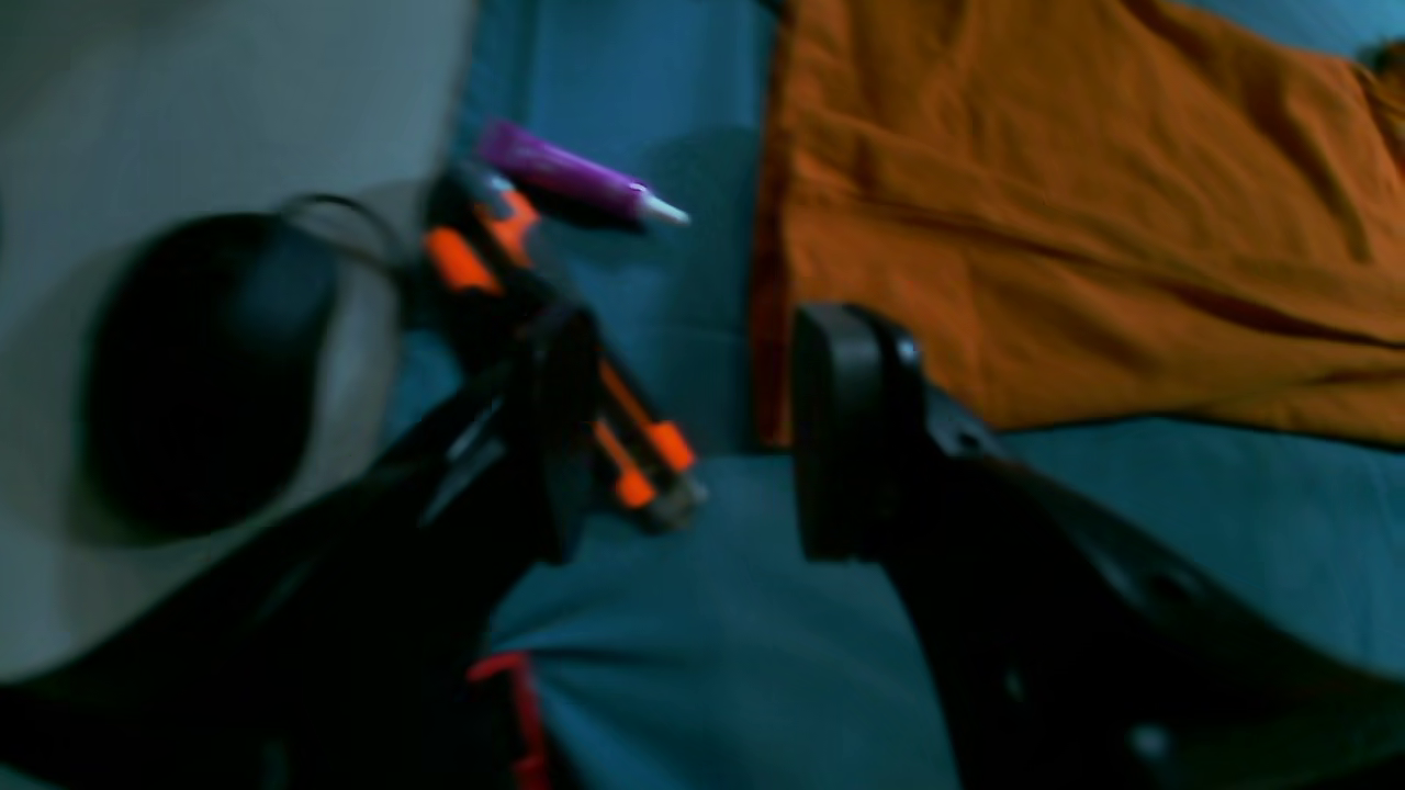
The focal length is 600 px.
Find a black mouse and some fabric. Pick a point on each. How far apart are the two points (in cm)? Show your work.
Black mouse: pixel (216, 316), depth ~ 18.2 cm
Fabric: pixel (1085, 179), depth ~ 29.0 cm
Difference in the image plane ~ 34.4 cm
Depth difference = 29.0 - 18.2 = 10.8 cm
Distance = sqrt(difference in the image plane**2 + depth difference**2) = sqrt(34.4**2 + 10.8**2) = 36.1 cm
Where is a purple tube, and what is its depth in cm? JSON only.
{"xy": [534, 162], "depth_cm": 22.8}
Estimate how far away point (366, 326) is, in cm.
21.8
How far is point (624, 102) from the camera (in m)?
0.255
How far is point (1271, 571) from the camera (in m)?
0.276
